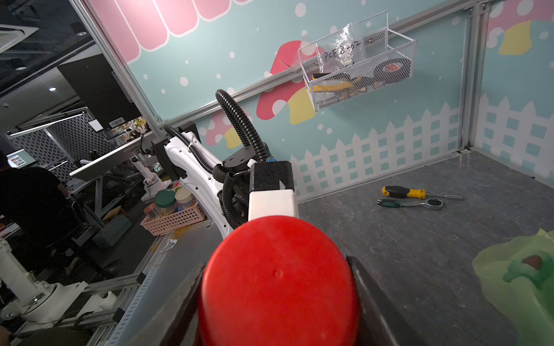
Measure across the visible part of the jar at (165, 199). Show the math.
Real size ≈ 11.2 cm
Edges: (163, 189), (168, 215)
Apparent size = √((168 − 163)² + (215 − 189)²) = 26 px
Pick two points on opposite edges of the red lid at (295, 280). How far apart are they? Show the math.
Real size ≈ 6.2 cm
Edges: (203, 280), (353, 280)
Apparent size = 353 − 203 = 150 px
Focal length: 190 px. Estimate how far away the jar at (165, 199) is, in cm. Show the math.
Depth = focal length × real size ÷ apparent size = 190 × 11.2 ÷ 26 = 81.8 cm
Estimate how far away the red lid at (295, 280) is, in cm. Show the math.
Depth = focal length × real size ÷ apparent size = 190 × 6.2 ÷ 150 = 7.9 cm
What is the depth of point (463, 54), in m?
0.587
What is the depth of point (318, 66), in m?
0.549
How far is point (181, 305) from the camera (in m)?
0.068
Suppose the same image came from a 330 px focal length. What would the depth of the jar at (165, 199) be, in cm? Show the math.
Depth = focal length × real size ÷ apparent size = 330 × 11.2 ÷ 26 = 142.2 cm
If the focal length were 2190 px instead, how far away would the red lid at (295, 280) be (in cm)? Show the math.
Depth = focal length × real size ÷ apparent size = 2190 × 6.2 ÷ 150 = 90.5 cm
